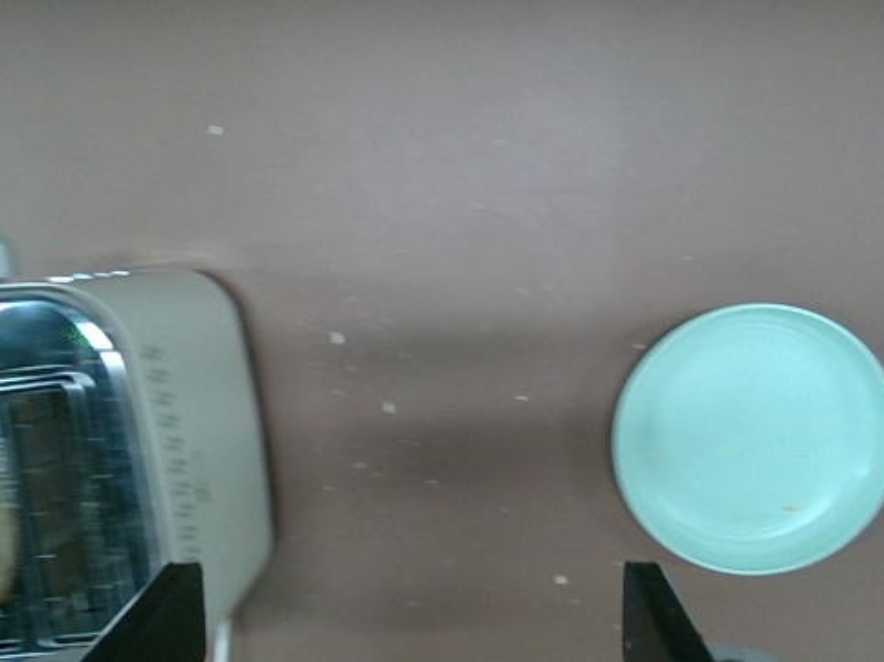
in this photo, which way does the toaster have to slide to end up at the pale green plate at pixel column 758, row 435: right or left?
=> right
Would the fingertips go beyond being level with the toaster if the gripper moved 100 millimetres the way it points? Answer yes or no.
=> no
